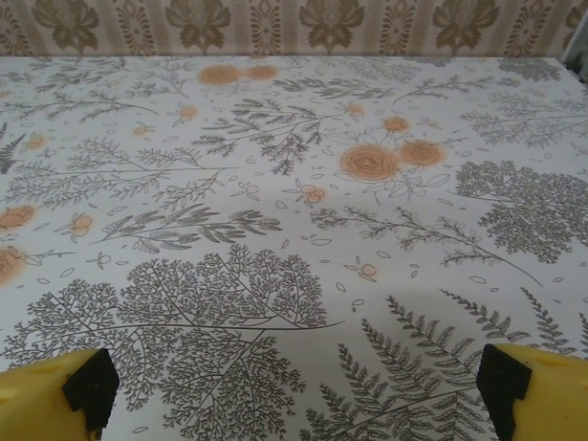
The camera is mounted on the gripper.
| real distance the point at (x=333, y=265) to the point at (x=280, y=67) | 237 mm |
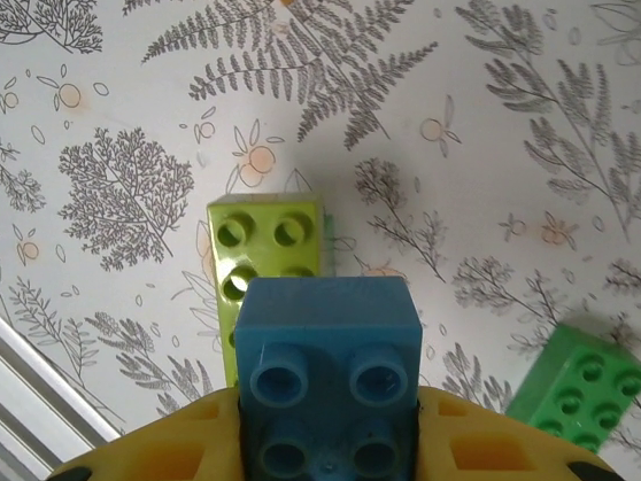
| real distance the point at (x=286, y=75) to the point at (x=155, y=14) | 54 mm |
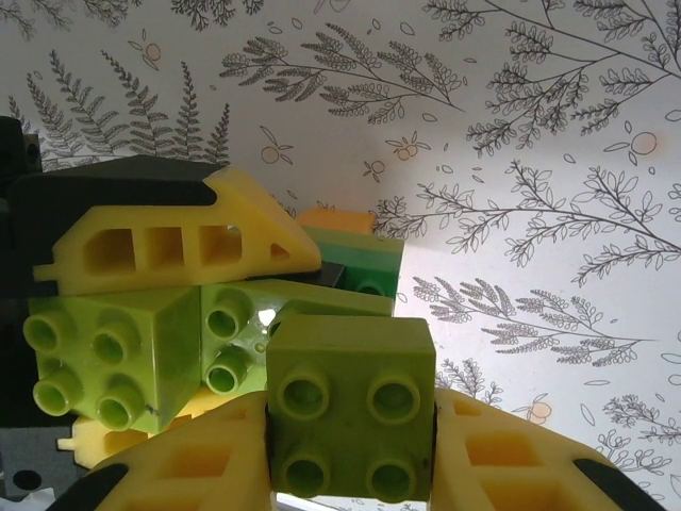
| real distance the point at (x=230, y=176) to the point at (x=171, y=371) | 48 mm |
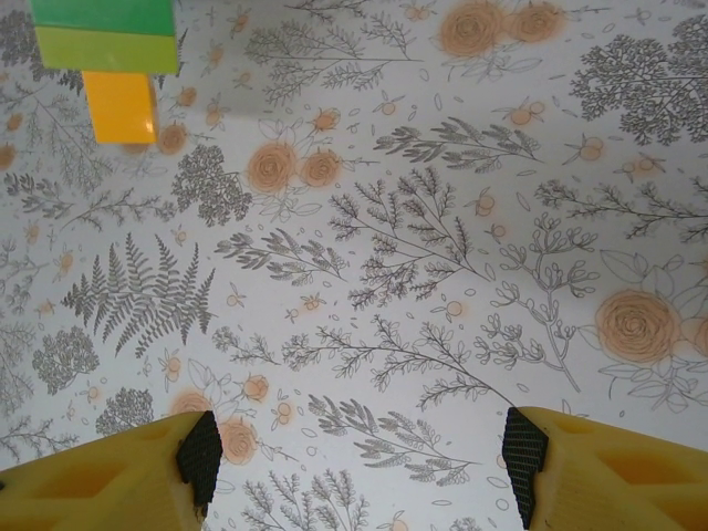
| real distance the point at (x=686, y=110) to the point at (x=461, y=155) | 127 mm |
